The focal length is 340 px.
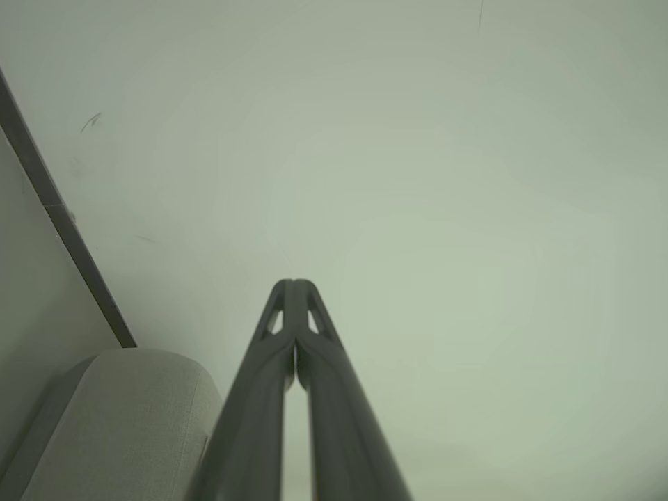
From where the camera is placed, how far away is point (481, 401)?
108.3 cm

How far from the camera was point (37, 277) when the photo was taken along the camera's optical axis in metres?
0.67

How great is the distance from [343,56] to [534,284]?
734 millimetres

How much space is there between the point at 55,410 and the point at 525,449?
55.31 inches

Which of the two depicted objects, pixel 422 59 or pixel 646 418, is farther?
pixel 646 418

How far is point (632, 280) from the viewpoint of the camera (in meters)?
0.90

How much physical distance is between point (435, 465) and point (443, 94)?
3.797ft

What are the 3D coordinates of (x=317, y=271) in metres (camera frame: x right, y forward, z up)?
(-0.040, 0.836, -0.051)

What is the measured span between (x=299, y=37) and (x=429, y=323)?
75.0cm

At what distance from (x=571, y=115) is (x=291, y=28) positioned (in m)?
0.58

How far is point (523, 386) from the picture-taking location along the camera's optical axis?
3.565 ft

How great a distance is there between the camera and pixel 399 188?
76.3 centimetres

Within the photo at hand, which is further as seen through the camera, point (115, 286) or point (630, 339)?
point (630, 339)

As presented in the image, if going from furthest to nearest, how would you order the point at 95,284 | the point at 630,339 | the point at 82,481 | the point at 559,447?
the point at 559,447 > the point at 630,339 > the point at 95,284 > the point at 82,481

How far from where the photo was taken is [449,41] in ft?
2.10

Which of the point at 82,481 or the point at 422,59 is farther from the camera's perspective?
the point at 422,59

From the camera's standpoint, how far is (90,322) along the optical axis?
2.769 feet

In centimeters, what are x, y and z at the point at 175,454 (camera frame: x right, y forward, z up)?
(-28.2, 55.6, -36.3)

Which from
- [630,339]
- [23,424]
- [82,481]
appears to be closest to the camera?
[82,481]

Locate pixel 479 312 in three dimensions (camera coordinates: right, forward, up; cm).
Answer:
(39.5, 95.2, -16.8)

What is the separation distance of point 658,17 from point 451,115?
0.36 metres

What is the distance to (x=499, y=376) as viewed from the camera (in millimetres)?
1060

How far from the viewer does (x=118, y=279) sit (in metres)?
0.78
